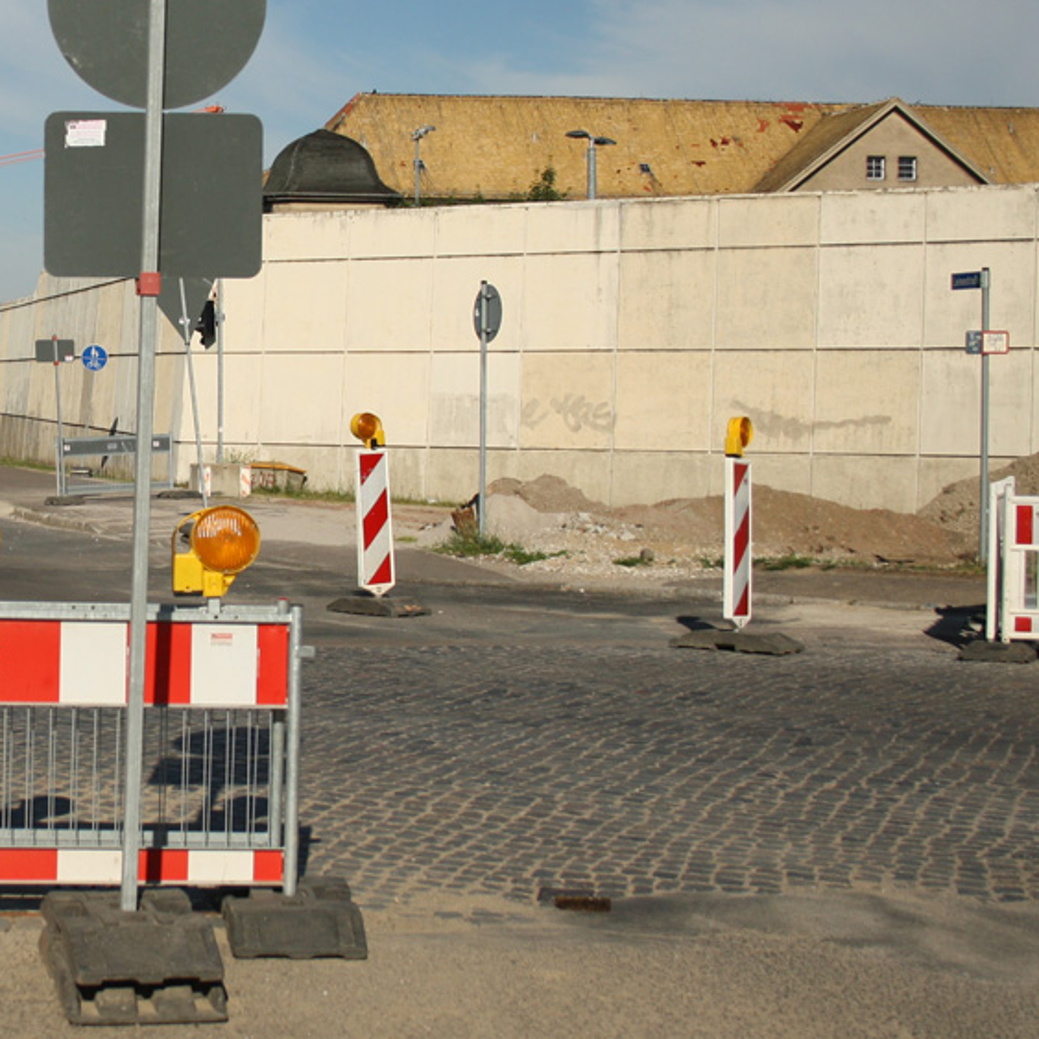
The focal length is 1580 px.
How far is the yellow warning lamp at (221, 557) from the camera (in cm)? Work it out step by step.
Endpoints: (215, 506), (215, 598)
Physical span ≈ 28.9 cm
Span in the image = 598 - 506 = 92 px
Depth = focal length · physical span / span in the image = 1580 · 28.9 / 92 = 496.3 cm
